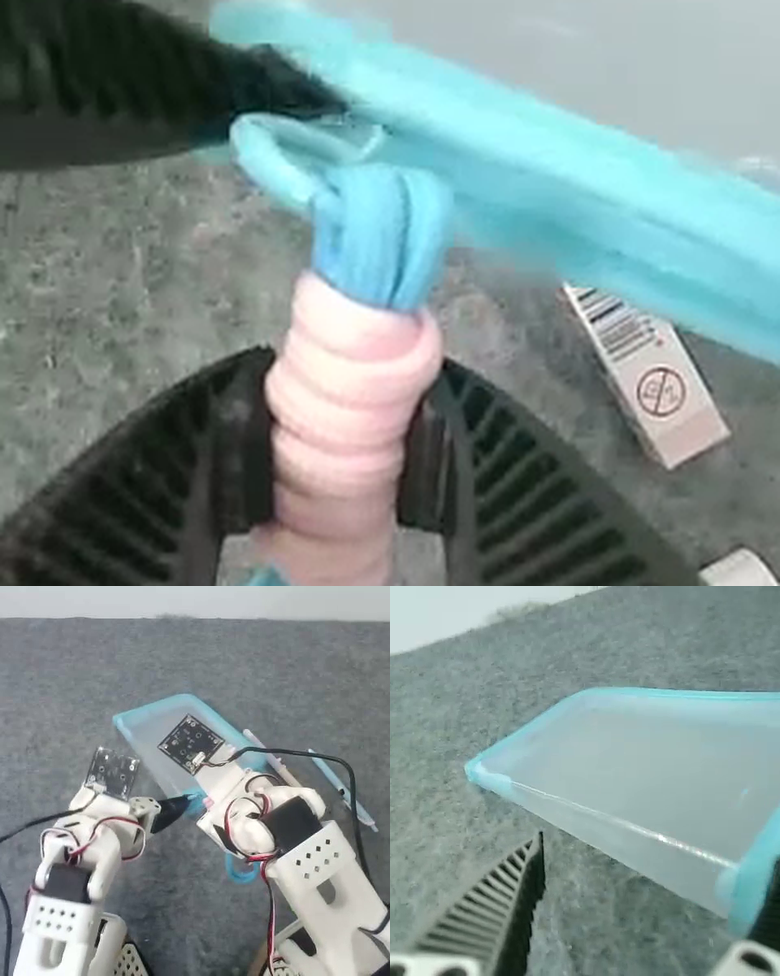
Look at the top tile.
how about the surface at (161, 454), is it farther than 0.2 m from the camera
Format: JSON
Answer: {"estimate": false}
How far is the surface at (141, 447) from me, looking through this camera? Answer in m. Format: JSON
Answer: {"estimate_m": 0.114}
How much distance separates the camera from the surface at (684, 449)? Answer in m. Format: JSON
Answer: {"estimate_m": 0.239}
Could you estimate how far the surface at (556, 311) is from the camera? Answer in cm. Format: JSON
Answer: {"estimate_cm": 24.9}
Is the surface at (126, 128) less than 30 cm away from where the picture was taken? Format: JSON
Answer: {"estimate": true}
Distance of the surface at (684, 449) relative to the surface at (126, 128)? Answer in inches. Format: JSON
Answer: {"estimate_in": 5.9}
